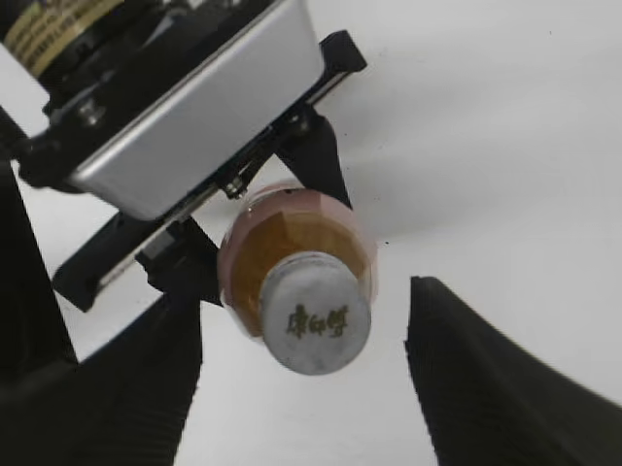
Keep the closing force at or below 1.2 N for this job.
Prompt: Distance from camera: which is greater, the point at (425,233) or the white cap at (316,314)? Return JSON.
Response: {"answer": "point at (425,233)"}

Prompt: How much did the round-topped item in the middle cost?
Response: The photo can't show that

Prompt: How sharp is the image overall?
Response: It is rather soft and low in detail, with the dark shapes along the bottom edge especially blurry.

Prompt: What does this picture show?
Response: A robot gripper's dark jaws and metal body are seen close up near a rounded brownish item with a pale top bearing dark characters, on a light surface.

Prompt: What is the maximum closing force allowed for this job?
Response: 1.2 N

